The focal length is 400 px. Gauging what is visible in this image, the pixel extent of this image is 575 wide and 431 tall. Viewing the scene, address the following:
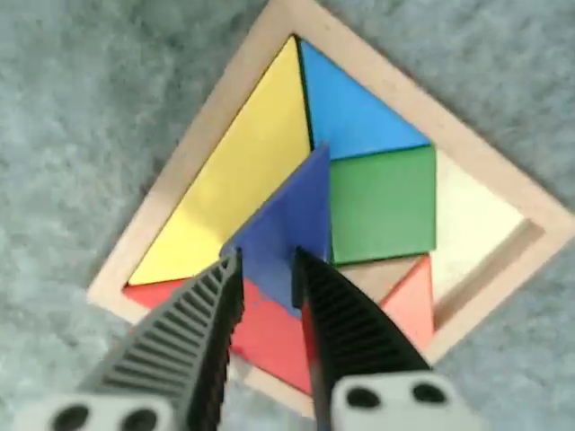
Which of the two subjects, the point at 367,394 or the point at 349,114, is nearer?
the point at 367,394

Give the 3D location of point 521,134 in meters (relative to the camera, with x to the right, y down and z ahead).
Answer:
(0.074, -0.027, 0.128)

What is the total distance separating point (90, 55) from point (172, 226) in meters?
0.057

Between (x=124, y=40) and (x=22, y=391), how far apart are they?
0.494 ft

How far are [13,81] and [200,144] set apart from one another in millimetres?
59

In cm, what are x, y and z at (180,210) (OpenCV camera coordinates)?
(-3.6, -0.3, 13.7)

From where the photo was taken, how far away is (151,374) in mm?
81

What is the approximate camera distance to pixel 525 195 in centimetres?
13.3

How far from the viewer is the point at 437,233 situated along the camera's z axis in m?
0.143

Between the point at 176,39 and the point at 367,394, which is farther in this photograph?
the point at 176,39

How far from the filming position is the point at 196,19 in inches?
4.50

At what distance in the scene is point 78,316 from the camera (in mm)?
155

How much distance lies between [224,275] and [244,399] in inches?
3.13

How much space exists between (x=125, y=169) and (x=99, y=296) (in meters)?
0.049

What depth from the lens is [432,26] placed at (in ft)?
0.384

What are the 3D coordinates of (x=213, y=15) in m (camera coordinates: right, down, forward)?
(-0.021, -0.057, 0.114)

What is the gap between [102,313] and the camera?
0.506 ft

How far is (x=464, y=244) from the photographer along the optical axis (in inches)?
5.68

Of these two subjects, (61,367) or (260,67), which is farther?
(61,367)

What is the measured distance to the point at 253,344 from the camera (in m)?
0.157

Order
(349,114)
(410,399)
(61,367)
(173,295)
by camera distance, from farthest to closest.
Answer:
(61,367) > (349,114) > (173,295) > (410,399)

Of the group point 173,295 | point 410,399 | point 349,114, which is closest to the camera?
point 410,399

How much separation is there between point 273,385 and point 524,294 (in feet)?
0.323
